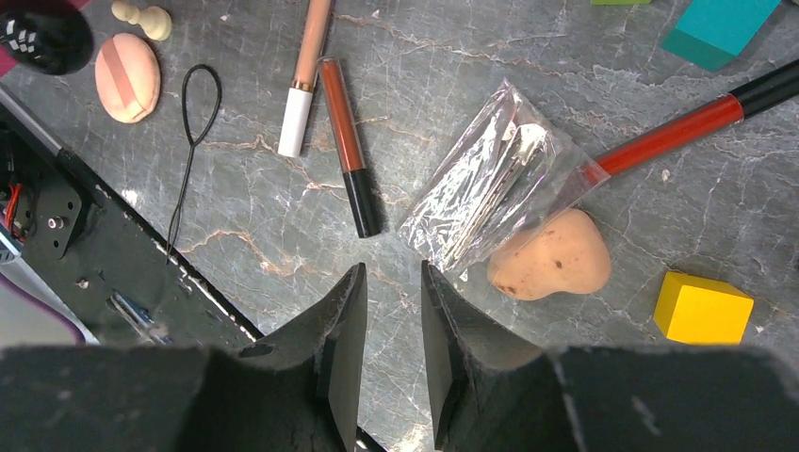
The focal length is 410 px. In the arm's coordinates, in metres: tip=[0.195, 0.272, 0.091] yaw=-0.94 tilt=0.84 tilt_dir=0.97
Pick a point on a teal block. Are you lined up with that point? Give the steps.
Teal block: pixel (720, 24)
Where the gripper would land, going straight down: (444, 243)
Offset right in the picture ≈ 0.111 m
Offset up in the picture ≈ 0.092 m
Picture right, in the arm's axes = (cos(yaw), sin(yaw)) = (cos(-0.94), sin(-0.94)) = (0.590, -0.808)
Picture up, in the arm's axes = (-sin(yaw), cos(yaw)) = (0.808, 0.590)
Move = offset right × picture right + offset up × picture up = 0.111 × (0.590, -0.808) + 0.092 × (0.808, 0.590) = (0.140, -0.035) m
New position = tip + move = (0.195, 0.272) + (0.140, -0.035) = (0.335, 0.237) m
Distance to move = √(0.140² + (-0.035)²) = 0.144 m
Lined up (within 0.02 m)? 0.144 ≥ 0.02, so no
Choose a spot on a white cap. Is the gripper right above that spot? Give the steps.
White cap: pixel (298, 104)
Where the gripper would land, going straight down: (444, 243)
Offset right in the picture ≈ -0.085 m
Offset up in the picture ≈ 0.078 m
Picture right, in the arm's axes = (cos(yaw), sin(yaw)) = (cos(-0.94), sin(-0.94)) = (0.590, -0.808)
Picture up, in the arm's axes = (-sin(yaw), cos(yaw)) = (0.808, 0.590)
Move = offset right × picture right + offset up × picture up = -0.085 × (0.590, -0.808) + 0.078 × (0.808, 0.590) = (0.013, 0.115) m
New position = tip + move = (0.195, 0.272) + (0.013, 0.115) = (0.208, 0.387) m
Distance to move = √(0.013² + 0.115²) = 0.116 m
Lined up (within 0.02 m)? 0.116 ≥ 0.02, so no
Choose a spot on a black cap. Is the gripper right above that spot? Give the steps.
Black cap: pixel (356, 179)
Where the gripper would land, going straight down: (444, 243)
Offset right in the picture ≈ -0.049 m
Offset up in the picture ≈ 0.035 m
Picture right, in the arm's axes = (cos(yaw), sin(yaw)) = (cos(-0.94), sin(-0.94)) = (0.590, -0.808)
Picture up, in the arm's axes = (-sin(yaw), cos(yaw)) = (0.808, 0.590)
Move = offset right × picture right + offset up × picture up = -0.049 × (0.590, -0.808) + 0.035 × (0.808, 0.590) = (-0.001, 0.060) m
New position = tip + move = (0.195, 0.272) + (-0.001, 0.060) = (0.194, 0.332) m
Distance to move = √((-0.001)² + 0.060²) = 0.060 m
Lined up (within 0.02 m)? 0.060 ≥ 0.02, so no
